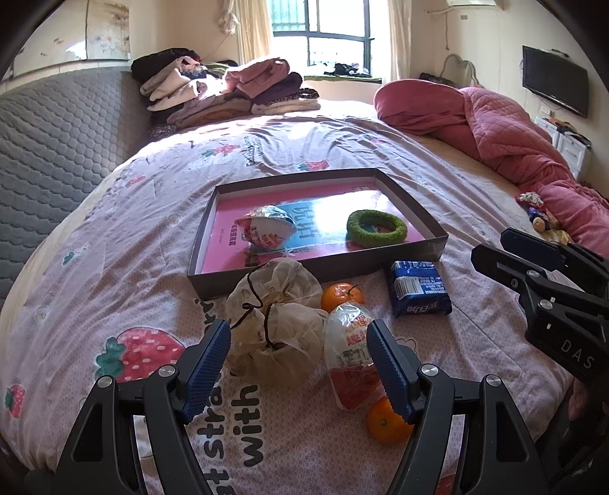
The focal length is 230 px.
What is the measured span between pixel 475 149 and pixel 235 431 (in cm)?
93.1

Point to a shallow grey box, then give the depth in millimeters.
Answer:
[434, 248], 249 millimeters

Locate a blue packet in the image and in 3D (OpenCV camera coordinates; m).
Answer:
(419, 288), at (0.112, 0.026, 0.202)

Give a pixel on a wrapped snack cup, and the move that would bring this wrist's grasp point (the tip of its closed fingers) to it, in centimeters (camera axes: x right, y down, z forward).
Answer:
(268, 229), offset (-3.4, -6.9, 11.9)

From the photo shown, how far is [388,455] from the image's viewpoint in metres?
0.12

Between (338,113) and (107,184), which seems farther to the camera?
(338,113)

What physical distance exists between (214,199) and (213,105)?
1.05 meters

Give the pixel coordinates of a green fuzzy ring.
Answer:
[377, 225]

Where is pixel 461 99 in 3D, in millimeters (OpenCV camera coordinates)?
(640, -645, 600)

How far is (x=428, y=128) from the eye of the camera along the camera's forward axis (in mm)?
688

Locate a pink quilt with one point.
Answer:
[513,133]

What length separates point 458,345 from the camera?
7.03 inches

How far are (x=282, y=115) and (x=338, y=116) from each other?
31.5 centimetres

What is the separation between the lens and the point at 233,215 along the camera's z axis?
356 millimetres

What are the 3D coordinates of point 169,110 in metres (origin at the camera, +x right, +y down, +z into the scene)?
(-0.737, -0.844, 0.969)

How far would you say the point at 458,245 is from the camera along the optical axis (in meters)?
0.28

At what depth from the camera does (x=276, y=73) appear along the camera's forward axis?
0.93 m

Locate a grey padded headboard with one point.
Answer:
(56, 145)

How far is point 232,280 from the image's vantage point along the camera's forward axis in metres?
0.23

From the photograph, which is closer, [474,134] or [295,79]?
[474,134]

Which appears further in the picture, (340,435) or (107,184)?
(107,184)

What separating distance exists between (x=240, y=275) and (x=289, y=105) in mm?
1176

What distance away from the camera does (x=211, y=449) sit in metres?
0.13
